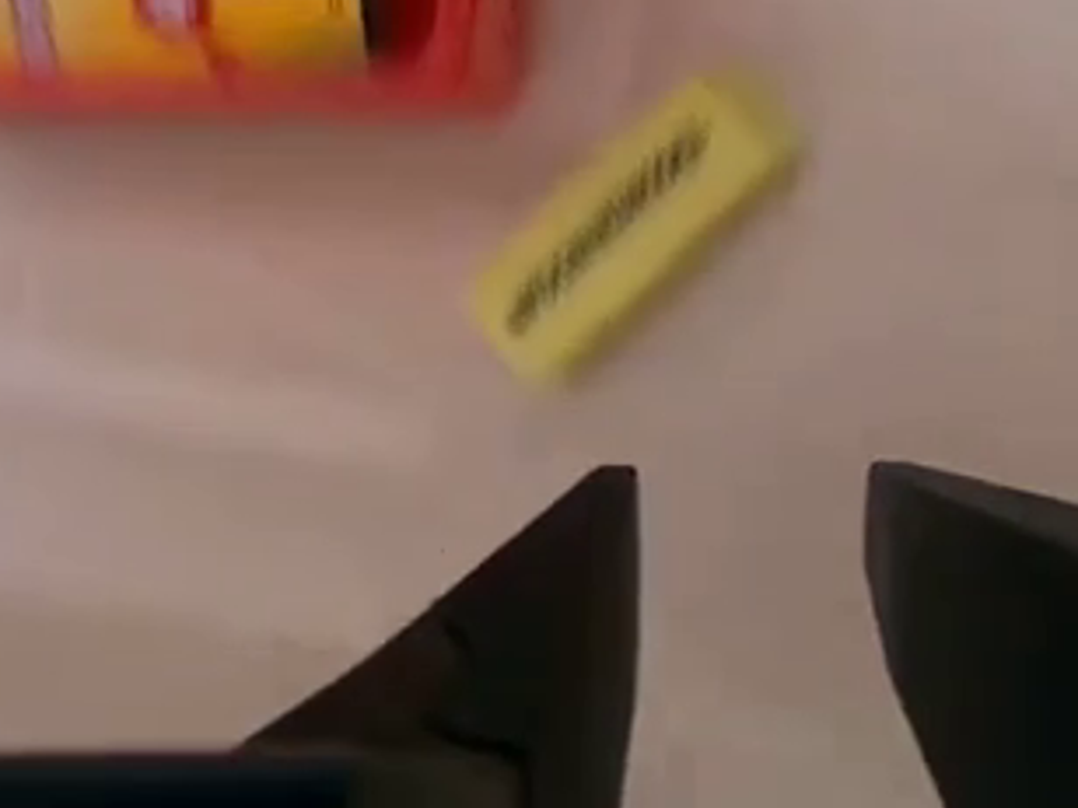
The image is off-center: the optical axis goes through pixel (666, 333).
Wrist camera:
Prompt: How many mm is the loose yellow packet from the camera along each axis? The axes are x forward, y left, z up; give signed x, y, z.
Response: [183, 5, 16]

